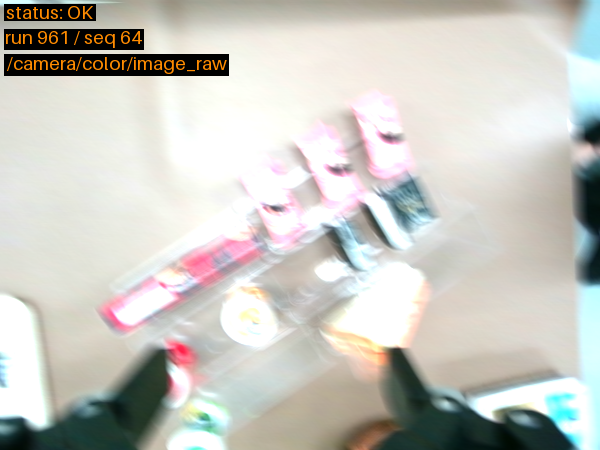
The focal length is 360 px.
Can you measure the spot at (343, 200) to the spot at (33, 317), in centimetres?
53.4 cm
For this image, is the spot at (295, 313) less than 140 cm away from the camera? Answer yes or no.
Yes
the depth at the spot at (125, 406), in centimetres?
10.5 cm
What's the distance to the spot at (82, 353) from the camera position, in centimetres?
59.1 cm
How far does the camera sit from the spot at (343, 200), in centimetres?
56.4 cm
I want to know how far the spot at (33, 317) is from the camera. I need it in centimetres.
57.8 cm
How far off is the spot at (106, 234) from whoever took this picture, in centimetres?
58.3 cm
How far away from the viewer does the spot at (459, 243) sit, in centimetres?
65.9 cm
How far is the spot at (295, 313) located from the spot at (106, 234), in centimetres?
33.7 cm
